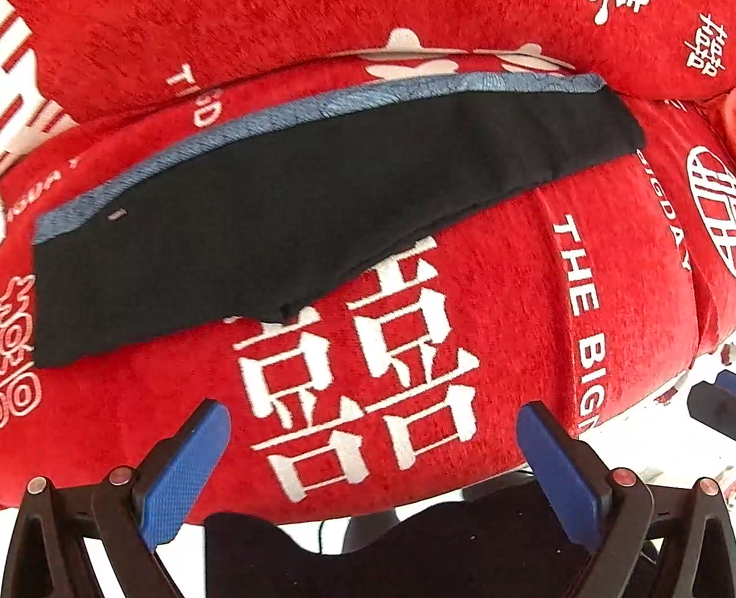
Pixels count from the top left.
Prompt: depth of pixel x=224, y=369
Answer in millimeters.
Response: 277 mm

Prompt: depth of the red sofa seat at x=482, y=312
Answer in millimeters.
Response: 302 mm

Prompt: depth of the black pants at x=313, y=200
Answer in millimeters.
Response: 285 mm

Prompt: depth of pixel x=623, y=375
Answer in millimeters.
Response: 322 mm

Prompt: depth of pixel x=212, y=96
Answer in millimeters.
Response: 335 mm

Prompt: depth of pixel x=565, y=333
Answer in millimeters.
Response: 306 mm

